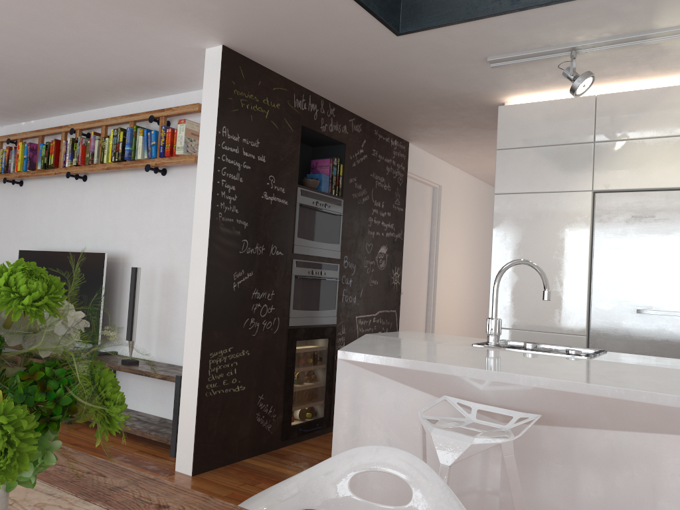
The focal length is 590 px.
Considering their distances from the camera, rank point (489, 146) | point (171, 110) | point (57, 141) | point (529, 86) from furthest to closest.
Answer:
point (489, 146) > point (57, 141) > point (171, 110) > point (529, 86)

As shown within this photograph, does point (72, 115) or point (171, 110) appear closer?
point (171, 110)

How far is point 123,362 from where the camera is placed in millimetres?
4155

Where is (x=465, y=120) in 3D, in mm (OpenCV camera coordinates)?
(1007, -1076, 4713)

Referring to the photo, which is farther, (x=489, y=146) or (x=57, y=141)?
(x=489, y=146)

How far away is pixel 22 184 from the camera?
5.57 meters

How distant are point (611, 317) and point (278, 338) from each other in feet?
6.95

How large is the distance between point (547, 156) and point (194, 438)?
2.83 meters

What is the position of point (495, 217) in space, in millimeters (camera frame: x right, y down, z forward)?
(1067, -258, 4053)

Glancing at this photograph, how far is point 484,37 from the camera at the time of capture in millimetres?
3159

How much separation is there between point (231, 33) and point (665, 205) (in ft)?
8.94

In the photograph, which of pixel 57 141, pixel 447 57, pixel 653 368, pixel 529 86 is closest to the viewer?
pixel 653 368

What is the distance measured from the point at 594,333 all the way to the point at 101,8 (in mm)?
3391

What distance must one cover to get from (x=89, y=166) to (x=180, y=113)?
107 centimetres

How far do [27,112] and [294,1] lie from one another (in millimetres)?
3518

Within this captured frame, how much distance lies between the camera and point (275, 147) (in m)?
3.90

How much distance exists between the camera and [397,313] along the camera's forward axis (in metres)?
5.40

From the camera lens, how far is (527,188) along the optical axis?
395cm

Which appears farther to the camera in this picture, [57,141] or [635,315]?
[57,141]

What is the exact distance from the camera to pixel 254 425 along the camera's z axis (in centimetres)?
378

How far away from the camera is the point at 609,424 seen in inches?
74.6

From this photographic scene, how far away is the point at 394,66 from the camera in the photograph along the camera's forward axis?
3.65m

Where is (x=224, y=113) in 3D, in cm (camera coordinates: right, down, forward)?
(-69, -84, 349)
